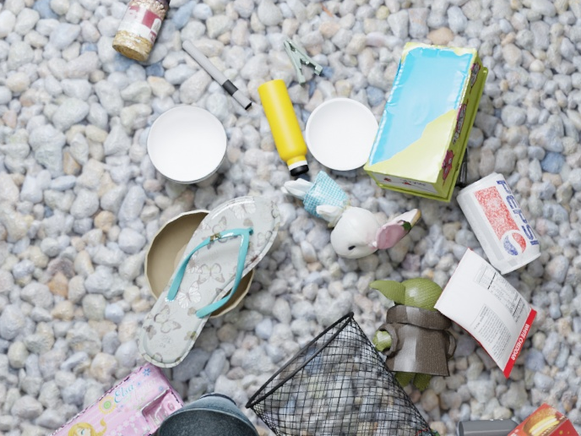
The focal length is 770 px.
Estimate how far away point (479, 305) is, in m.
1.09
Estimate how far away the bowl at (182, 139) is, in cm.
113.0
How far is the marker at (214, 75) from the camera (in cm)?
118.5
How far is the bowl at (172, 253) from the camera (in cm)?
109.9
